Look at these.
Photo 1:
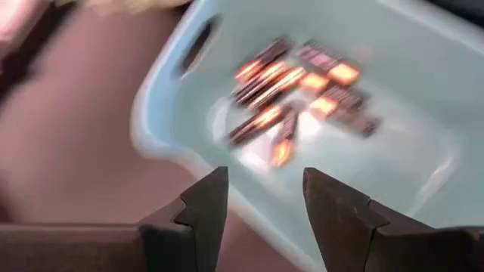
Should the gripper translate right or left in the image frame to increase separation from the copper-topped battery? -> left
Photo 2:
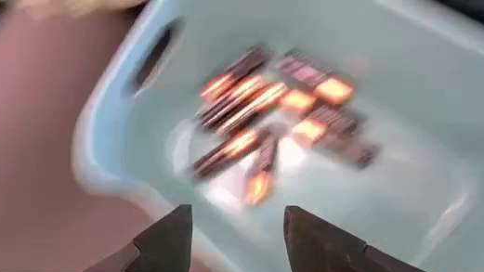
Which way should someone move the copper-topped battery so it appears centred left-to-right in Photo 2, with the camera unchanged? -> left
